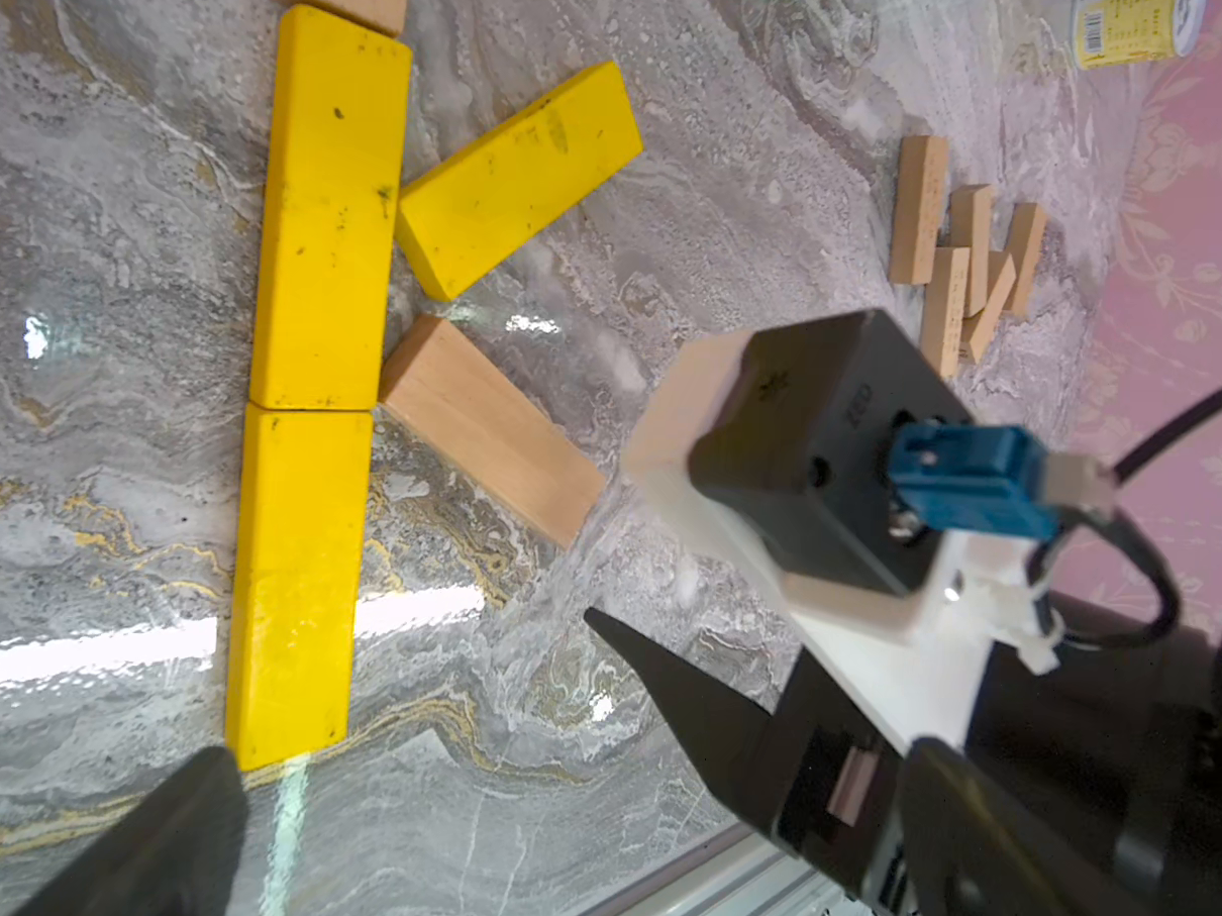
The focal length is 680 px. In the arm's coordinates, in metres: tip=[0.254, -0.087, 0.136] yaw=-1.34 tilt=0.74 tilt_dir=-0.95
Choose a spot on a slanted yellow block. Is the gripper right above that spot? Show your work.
Slanted yellow block: at (518, 175)
Going straight down, the gripper lands at: (304, 526)
Error right in the picture ≈ 0.071 m
Error up in the picture ≈ 0.086 m
Picture right, in the arm's axes = (cos(yaw), sin(yaw)) = (cos(-1.34), sin(-1.34)) = (0.229, -0.973)
Picture up, in the arm's axes = (-sin(yaw), cos(yaw)) = (0.973, 0.229)
Move = error right × picture right + error up × picture up = 0.071 × (0.229, -0.973) + 0.086 × (0.973, 0.229) = (0.100, -0.049) m
New position = tip + move = (0.254, -0.087) + (0.100, -0.049) = (0.354, -0.136) m
Distance to move = √(0.100² + (-0.049)²) = 0.111 m
Lined up (within 0.02 m)? 0.111 ≥ 0.02, so no
